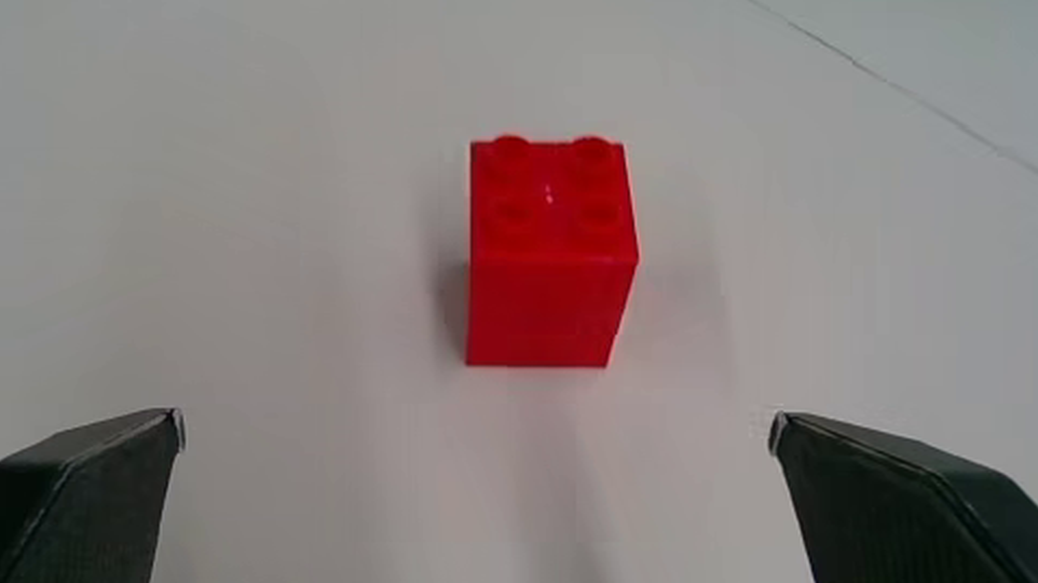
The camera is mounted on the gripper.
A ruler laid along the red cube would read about 4.7 cm.
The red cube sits 15.7 cm from the camera.
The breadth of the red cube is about 3.1 cm.
